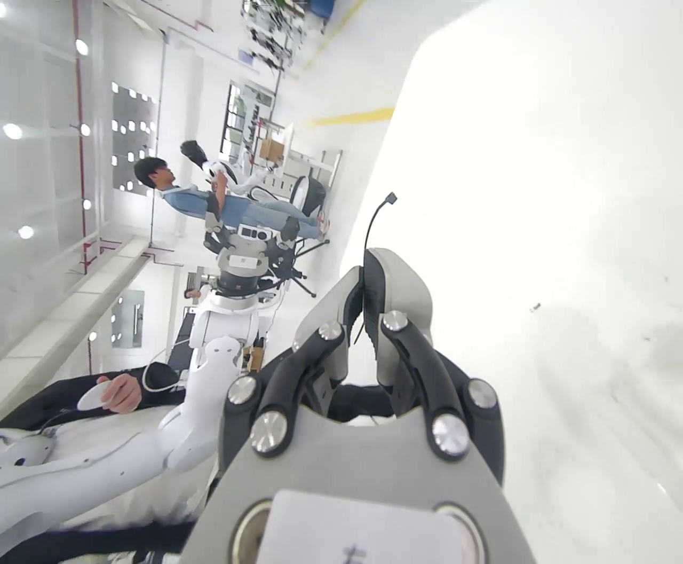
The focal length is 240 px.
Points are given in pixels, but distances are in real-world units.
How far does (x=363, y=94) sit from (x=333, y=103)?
1.07 meters

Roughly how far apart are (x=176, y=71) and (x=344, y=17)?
13.703 feet

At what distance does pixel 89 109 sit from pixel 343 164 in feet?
20.62

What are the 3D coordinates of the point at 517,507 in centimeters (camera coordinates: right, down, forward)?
(14.9, 23.4, 22.8)

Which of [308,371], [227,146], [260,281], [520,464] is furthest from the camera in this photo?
[227,146]

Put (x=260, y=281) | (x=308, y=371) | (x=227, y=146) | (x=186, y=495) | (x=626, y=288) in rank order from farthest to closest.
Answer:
(x=227, y=146), (x=186, y=495), (x=260, y=281), (x=626, y=288), (x=308, y=371)

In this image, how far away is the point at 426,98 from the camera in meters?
0.48

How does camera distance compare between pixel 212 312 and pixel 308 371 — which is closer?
pixel 308 371

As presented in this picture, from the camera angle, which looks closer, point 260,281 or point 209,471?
point 260,281

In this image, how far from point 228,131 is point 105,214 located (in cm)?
355.8

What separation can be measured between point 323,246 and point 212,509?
2750mm

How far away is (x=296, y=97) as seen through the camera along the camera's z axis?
512.5 cm

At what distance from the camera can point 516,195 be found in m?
0.28

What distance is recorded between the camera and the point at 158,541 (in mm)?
551

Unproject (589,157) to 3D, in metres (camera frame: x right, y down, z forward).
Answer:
(0.221, -0.103, 0.231)

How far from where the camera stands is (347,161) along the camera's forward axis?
8.494 ft

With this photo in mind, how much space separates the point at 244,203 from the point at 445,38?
2157mm

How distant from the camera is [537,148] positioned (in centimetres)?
27.4

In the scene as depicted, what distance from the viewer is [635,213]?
197mm

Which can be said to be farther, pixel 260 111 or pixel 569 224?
pixel 260 111

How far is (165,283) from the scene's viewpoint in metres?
5.99

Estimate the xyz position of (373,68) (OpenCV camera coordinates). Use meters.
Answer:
(0.114, -1.981, 2.412)

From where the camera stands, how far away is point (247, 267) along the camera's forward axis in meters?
0.39
